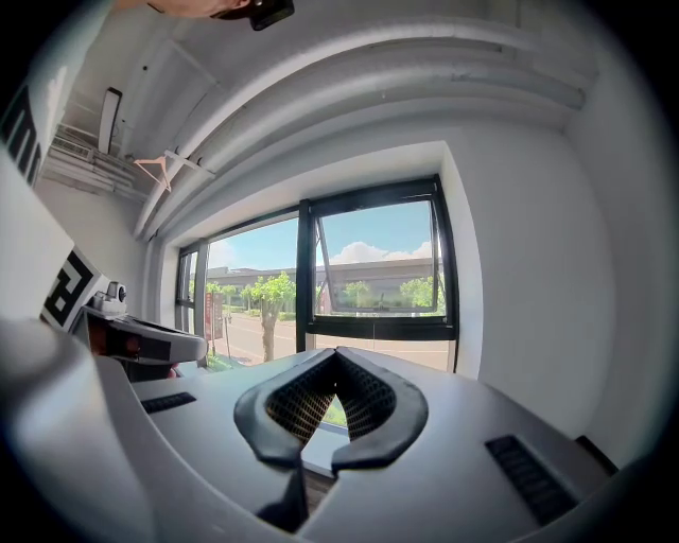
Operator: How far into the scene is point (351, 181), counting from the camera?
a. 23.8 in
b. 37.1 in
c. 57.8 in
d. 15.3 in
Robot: b
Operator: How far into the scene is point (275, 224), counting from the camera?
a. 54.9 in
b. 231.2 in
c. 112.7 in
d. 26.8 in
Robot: a
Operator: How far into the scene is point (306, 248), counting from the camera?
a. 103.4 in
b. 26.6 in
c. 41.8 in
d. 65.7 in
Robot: c
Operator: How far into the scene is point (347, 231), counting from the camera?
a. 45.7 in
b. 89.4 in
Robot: a
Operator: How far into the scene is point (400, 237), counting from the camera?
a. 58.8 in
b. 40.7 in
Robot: b
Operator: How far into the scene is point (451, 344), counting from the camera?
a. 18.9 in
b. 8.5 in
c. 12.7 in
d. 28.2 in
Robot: d
